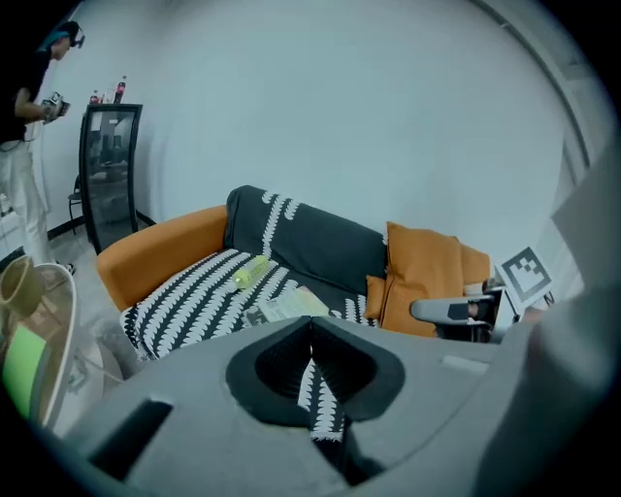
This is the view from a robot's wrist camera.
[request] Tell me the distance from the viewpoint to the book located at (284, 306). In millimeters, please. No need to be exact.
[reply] 423
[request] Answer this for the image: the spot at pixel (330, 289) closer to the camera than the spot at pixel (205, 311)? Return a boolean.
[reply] false
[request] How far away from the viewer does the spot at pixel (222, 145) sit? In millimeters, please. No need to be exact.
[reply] 625
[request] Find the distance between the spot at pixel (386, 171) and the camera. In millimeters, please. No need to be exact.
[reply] 551
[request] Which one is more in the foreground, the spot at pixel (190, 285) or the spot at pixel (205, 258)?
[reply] spot at pixel (190, 285)
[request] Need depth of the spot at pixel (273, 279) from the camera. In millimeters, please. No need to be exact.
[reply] 578
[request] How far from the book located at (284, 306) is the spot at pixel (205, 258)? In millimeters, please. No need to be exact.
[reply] 422
